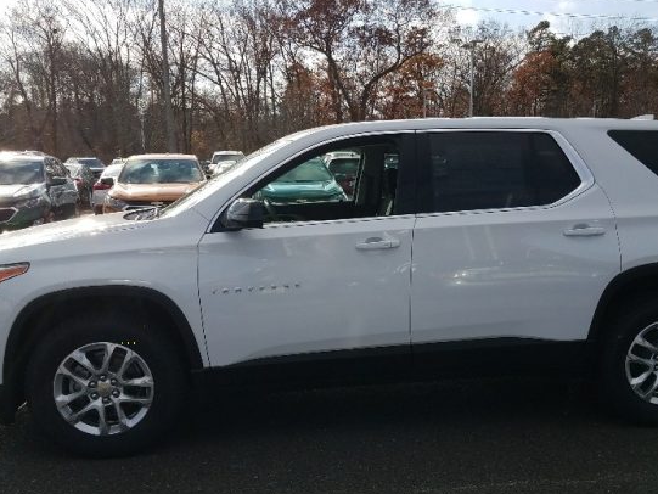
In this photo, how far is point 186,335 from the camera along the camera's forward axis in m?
4.12

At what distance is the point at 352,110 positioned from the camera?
4587cm

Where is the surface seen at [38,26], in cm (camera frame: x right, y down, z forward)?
(-2121, -1610, 5534)

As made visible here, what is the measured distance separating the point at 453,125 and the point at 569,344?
153cm

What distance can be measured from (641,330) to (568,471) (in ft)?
3.61

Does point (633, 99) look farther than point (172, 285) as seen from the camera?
Yes

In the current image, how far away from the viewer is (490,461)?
4.04 meters

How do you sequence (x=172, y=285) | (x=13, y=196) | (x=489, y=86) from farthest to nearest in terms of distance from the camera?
(x=489, y=86)
(x=13, y=196)
(x=172, y=285)

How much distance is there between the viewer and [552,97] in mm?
55471

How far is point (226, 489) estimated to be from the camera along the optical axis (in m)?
3.77

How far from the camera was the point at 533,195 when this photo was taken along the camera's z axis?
4.42m

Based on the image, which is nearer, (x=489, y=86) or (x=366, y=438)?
(x=366, y=438)

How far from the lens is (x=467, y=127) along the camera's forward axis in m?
4.53

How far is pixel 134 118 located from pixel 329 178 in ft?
183

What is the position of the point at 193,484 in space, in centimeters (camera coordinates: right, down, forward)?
(-71, 125, 383)

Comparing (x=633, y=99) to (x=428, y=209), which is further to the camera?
(x=633, y=99)

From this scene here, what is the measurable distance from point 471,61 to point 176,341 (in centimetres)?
4436

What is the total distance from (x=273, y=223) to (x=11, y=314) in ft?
4.97

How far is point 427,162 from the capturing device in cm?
444

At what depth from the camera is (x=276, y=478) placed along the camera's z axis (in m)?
3.89

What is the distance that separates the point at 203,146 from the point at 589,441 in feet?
189

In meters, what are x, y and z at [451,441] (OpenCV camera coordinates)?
(0.75, 1.18, 4.35)

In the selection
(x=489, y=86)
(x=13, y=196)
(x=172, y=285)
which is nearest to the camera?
(x=172, y=285)
